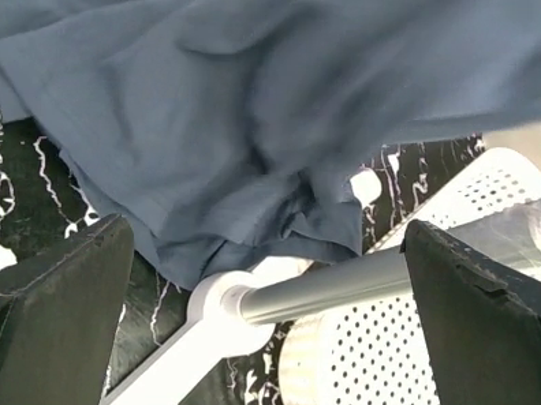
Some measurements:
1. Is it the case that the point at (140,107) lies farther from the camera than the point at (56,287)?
Yep.
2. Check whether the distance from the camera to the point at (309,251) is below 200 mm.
Nope.
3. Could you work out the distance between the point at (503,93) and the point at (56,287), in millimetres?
About 215 mm.
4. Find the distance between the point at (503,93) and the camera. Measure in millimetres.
About 243 mm.
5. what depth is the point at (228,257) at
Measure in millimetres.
About 386 mm.
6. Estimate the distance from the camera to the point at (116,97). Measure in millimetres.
About 346 mm.
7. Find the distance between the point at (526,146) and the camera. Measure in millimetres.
About 588 mm.
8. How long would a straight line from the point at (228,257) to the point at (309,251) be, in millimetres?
About 64 mm.
